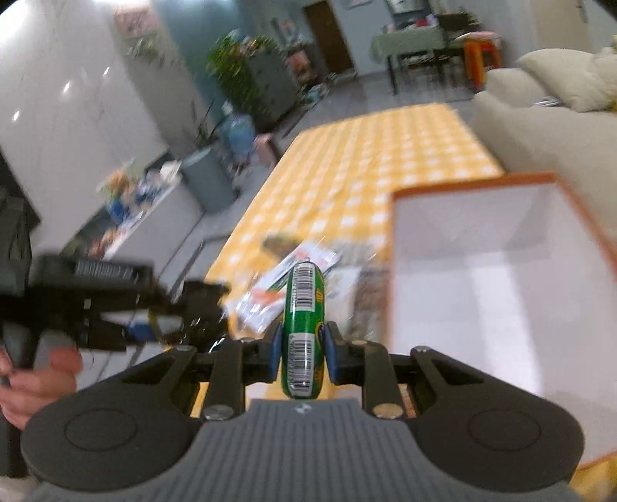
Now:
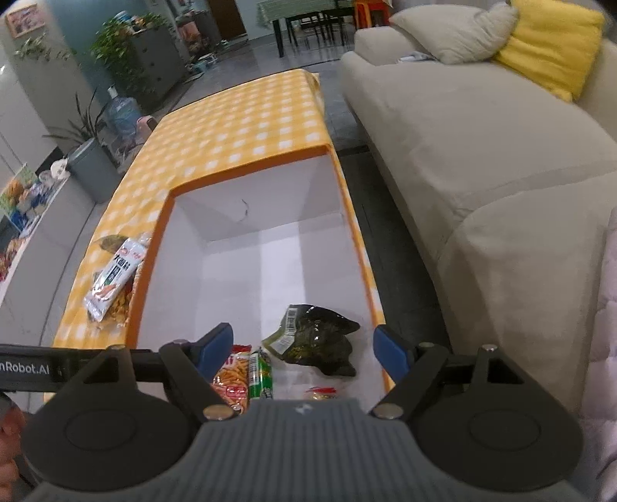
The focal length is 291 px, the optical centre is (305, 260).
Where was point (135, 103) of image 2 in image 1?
[251, 122]
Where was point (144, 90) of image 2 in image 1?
[259, 111]
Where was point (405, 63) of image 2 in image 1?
[541, 108]
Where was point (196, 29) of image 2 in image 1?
[306, 59]
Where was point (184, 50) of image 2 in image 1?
[294, 79]
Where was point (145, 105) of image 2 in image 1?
[259, 126]
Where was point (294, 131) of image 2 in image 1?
[467, 161]
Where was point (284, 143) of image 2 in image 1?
[460, 171]
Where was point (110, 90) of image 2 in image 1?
[225, 106]
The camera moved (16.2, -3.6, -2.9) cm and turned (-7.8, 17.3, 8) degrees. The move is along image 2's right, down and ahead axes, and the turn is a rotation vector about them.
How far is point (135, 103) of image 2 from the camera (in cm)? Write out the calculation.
Same point in image 1: (251, 122)
Lens distortion: too large to triangulate
Depth by eye ≈ 211.2 cm
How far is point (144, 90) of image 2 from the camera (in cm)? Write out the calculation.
Same point in image 1: (259, 111)
Lens distortion: too large to triangulate
Depth by eye ≈ 235.4 cm
